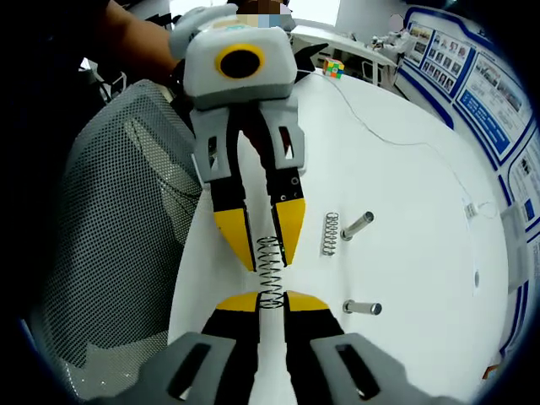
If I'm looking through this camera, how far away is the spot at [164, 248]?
The distance from the camera to the spot at [164, 248] is 195 millimetres.
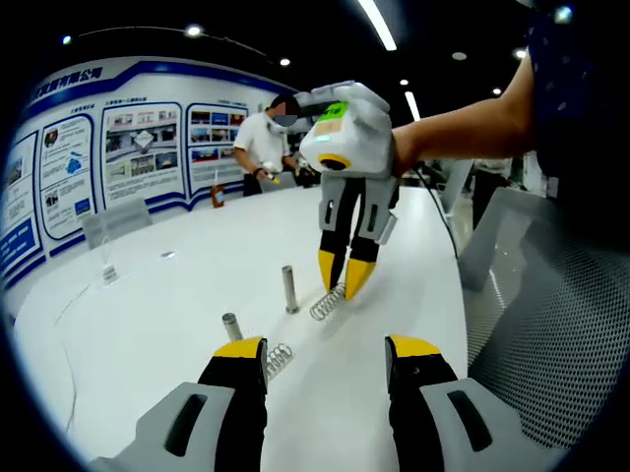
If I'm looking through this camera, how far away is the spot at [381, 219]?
The distance from the camera to the spot at [381, 219] is 186 millimetres.
